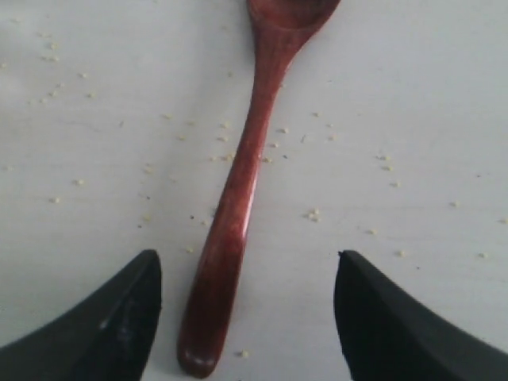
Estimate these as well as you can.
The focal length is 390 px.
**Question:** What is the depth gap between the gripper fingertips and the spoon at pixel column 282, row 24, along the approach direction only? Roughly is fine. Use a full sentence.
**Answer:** Moving straight along its axis, the tool tip reaches the level of the spoon at pixel column 282, row 24 after 8 cm.

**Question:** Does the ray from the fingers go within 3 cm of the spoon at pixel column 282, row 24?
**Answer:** no

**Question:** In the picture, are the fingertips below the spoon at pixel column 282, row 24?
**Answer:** Yes.

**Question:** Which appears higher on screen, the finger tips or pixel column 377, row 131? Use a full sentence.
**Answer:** In the image, pixel column 377, row 131 appears higher than the finger tips.

